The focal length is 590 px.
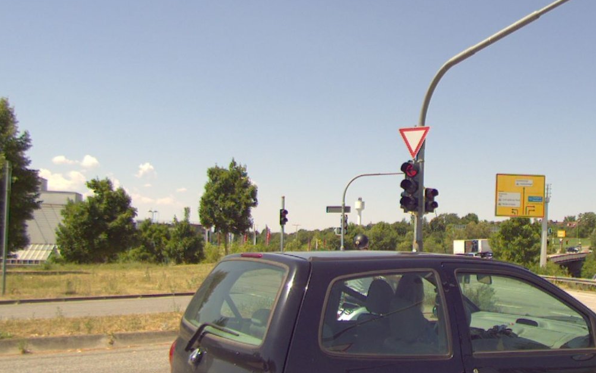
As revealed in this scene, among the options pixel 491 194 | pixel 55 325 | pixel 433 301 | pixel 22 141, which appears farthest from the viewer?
pixel 491 194

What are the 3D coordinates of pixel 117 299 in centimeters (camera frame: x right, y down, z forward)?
(-425, 263, 1459)

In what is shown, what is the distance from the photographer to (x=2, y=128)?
83.2ft

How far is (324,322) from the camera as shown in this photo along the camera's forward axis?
160 inches

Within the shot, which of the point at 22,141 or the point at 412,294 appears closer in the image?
the point at 412,294

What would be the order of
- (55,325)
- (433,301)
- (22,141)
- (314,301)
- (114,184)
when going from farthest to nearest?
(114,184), (22,141), (55,325), (433,301), (314,301)

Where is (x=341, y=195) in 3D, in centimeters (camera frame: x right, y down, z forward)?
(260, 50, 3397)

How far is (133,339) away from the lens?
8.14 meters

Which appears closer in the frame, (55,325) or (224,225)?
(55,325)

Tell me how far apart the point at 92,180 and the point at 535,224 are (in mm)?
41556

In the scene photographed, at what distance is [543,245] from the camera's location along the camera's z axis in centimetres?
4729

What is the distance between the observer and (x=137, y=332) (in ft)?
27.5

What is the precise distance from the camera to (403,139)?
14.3 meters

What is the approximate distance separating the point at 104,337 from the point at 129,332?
37cm

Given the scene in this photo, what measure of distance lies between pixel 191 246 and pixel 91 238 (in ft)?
42.5

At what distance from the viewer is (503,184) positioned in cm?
4793

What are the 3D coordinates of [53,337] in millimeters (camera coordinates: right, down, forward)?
(-3072, 1861, 7817)

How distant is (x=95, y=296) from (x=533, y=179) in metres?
41.0

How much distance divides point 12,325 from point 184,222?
153 feet

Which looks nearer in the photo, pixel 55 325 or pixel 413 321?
pixel 413 321

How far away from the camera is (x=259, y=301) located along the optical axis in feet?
9.05

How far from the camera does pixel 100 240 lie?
42.4 meters

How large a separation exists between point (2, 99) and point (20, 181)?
319cm
